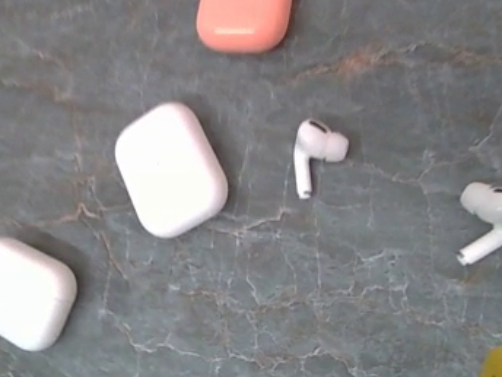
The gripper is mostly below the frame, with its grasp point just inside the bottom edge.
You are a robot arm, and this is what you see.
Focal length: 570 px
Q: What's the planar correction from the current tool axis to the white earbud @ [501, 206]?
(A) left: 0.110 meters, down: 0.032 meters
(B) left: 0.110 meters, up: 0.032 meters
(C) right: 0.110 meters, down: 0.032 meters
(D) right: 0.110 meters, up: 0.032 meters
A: C
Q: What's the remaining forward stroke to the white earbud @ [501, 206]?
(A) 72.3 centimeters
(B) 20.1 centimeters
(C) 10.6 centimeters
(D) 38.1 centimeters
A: C
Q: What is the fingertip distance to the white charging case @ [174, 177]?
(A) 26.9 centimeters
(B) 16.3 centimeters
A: B
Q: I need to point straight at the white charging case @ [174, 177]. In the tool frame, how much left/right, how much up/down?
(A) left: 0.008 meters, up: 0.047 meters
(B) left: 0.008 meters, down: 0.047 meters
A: B
